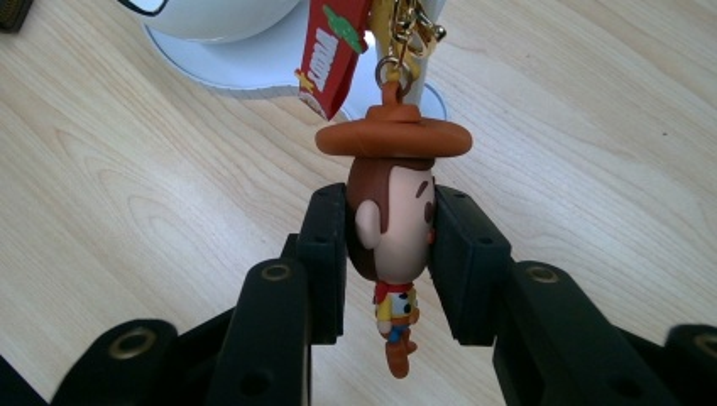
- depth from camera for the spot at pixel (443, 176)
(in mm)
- About 233 mm
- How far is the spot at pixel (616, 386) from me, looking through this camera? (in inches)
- About 1.9 in
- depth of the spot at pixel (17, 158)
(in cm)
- About 26.2 cm
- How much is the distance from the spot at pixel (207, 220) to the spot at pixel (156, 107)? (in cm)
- About 8.9 cm
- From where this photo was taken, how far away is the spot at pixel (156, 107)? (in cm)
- About 25.5 cm
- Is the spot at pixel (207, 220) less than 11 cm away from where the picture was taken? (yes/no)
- No
